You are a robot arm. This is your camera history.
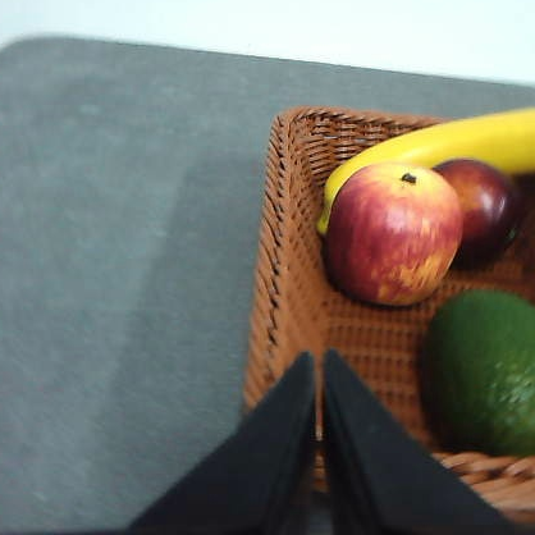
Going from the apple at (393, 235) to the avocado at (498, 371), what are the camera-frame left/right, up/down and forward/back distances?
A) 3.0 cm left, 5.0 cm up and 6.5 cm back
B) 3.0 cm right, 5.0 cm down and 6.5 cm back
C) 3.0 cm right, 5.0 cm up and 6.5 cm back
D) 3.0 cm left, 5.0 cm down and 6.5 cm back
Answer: B)
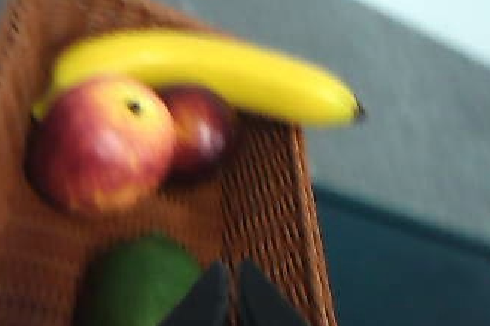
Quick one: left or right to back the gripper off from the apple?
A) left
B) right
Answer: B)
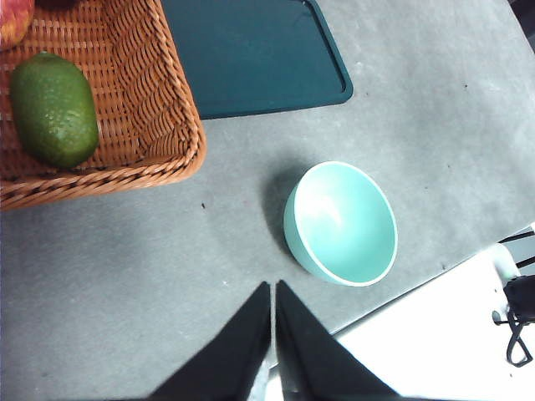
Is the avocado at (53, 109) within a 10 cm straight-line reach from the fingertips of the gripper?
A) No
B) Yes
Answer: A)
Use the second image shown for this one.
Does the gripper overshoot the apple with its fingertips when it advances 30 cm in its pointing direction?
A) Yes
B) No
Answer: A)
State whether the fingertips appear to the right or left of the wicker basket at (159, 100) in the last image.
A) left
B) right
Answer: B)
